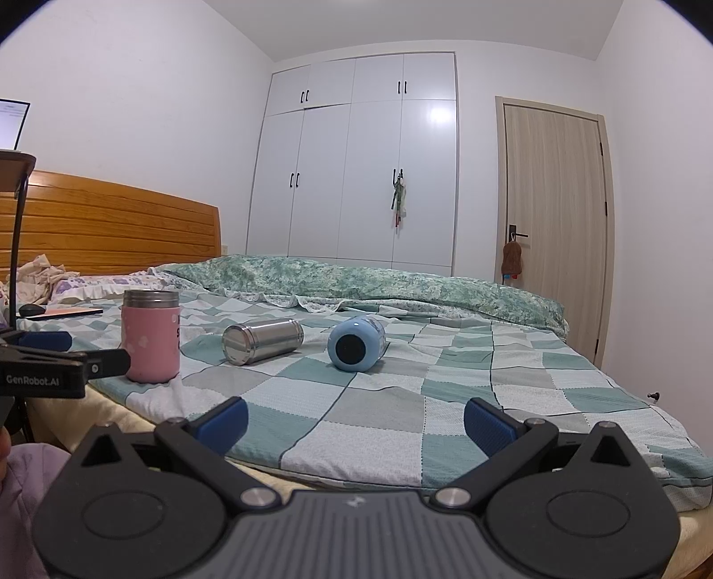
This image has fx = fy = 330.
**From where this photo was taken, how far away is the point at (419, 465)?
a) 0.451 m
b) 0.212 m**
b) 0.212 m

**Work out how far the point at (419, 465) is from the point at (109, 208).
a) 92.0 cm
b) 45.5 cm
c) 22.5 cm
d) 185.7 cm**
d) 185.7 cm

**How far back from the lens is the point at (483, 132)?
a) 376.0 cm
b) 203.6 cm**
b) 203.6 cm

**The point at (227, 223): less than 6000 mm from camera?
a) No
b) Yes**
b) Yes

